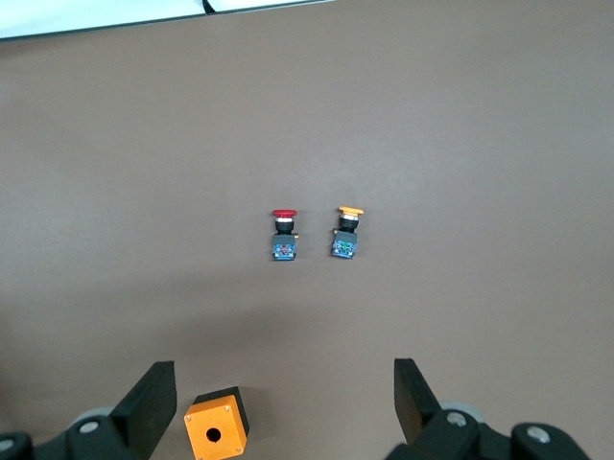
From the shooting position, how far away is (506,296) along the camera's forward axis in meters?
0.60

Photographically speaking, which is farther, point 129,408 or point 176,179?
point 176,179

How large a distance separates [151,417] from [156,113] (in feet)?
1.83

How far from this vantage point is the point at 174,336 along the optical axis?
0.60 m

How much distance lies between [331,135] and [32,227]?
0.51m

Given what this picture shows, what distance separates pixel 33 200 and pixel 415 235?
2.030ft

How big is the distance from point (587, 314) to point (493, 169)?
283mm

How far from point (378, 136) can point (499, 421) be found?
19.92 inches

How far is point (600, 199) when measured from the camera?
58.8cm

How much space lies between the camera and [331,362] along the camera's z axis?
60.2 centimetres

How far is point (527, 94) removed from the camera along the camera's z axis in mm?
582

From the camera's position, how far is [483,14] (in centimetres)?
57.7

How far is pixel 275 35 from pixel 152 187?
0.31 metres

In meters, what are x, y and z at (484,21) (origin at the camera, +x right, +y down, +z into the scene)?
(0.276, -0.330, 0.577)

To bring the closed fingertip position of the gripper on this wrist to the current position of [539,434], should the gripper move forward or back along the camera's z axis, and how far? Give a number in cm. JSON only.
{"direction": "back", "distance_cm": 7.0}

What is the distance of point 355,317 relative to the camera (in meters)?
0.60

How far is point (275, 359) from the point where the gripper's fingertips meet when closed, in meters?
0.47

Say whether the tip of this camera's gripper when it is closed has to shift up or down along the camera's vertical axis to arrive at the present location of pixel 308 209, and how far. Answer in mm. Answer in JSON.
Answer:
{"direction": "up", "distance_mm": 95}

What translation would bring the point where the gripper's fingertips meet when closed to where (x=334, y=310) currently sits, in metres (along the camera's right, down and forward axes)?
(0.051, 0.067, 0.435)

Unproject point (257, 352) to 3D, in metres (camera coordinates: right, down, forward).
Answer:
(-0.084, 0.196, 0.602)

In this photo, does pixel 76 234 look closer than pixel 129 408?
No

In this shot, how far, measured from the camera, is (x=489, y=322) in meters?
0.60

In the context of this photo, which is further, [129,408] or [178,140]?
[178,140]

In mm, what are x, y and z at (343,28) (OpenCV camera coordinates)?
(54, -320, 579)

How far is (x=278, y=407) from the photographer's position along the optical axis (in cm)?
60.6
